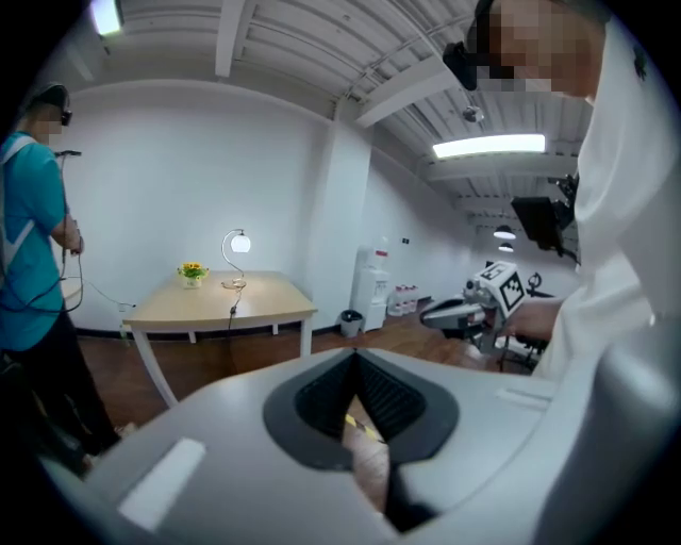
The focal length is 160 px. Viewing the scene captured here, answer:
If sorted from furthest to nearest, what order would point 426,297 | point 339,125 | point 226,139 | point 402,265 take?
point 426,297 → point 402,265 → point 339,125 → point 226,139

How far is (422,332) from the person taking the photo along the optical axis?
2.14 meters

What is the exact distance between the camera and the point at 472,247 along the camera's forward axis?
15.540 feet

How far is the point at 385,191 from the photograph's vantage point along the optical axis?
2238 mm

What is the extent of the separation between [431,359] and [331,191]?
6.907 ft

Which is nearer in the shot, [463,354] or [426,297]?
[463,354]

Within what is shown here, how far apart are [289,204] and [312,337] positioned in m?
1.45

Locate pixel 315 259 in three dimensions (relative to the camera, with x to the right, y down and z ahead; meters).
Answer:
(-0.275, -0.111, 1.602)

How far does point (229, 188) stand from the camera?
115.5 centimetres

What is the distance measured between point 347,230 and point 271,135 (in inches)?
49.07

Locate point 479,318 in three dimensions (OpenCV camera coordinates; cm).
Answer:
(22.8, 8.2, 21.5)

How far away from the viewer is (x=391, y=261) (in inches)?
103.84

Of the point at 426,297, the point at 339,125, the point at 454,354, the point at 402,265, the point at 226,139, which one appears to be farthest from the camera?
the point at 426,297

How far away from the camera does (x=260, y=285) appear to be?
42.22 inches

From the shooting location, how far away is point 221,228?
120.3 centimetres

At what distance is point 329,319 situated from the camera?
1814 millimetres

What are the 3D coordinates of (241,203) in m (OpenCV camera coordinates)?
(-0.916, -0.598, 1.247)

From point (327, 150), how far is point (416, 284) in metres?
2.98

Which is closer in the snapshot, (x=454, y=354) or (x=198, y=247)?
(x=198, y=247)

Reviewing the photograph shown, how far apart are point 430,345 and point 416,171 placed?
2821mm

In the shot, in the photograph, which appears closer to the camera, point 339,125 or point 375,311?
point 339,125

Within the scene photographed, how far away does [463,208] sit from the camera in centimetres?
363.0

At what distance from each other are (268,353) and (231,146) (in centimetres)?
192.6
